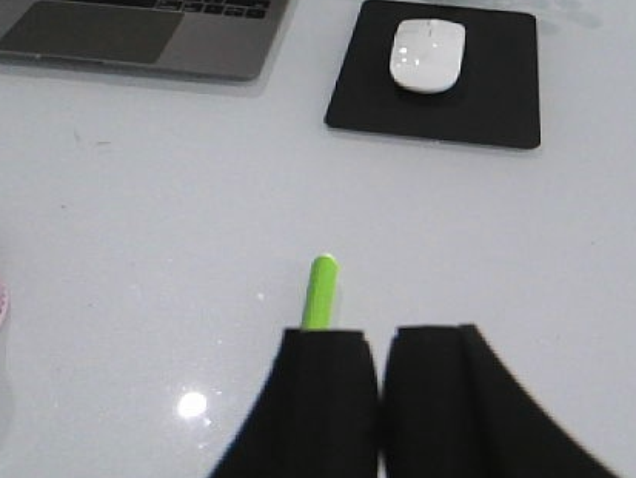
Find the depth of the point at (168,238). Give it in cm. The depth is 49 cm.
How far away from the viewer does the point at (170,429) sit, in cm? Approximately 40 cm.
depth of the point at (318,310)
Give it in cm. 43 cm from the camera.
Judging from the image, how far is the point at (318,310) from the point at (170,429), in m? That's roughly 0.10 m.
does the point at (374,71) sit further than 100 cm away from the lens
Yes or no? No
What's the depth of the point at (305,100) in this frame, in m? 0.59 m, roughly.
